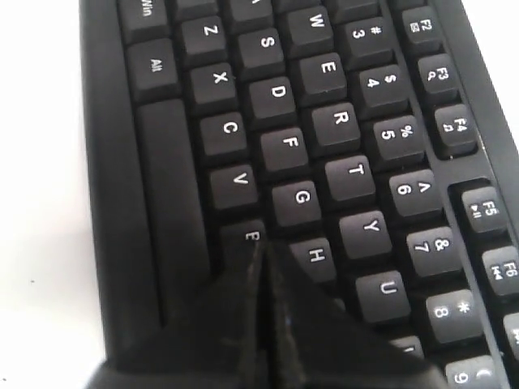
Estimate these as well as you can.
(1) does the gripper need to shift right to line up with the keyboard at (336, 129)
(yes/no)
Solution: yes
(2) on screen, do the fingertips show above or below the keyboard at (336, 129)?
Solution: The fingertips appear below the keyboard at (336, 129) in the photo.
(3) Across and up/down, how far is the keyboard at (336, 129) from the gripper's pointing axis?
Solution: The alignment correction needed for the keyboard at (336, 129) in gripper coordinates is 2.5 centimetres to the right and 4.2 centimetres up.
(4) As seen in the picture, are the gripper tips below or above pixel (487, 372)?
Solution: The gripper tips appear above pixel (487, 372) in the picture.
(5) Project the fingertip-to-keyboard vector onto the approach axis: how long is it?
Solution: Moving straight along its axis, the tool tip reaches the level of the keyboard after 3.2 centimetres.
